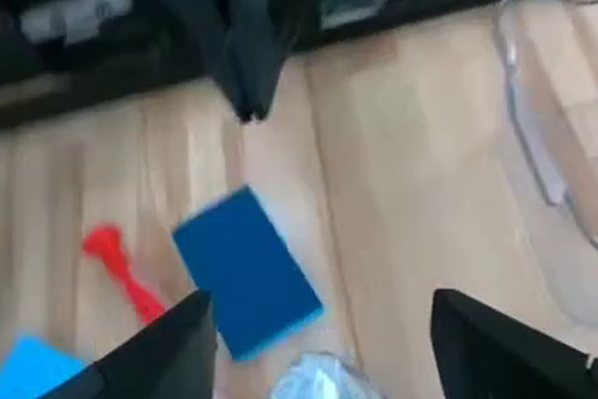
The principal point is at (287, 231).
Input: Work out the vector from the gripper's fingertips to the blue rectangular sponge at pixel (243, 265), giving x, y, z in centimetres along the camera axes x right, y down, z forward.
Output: (-3.7, 0.8, 25.0)
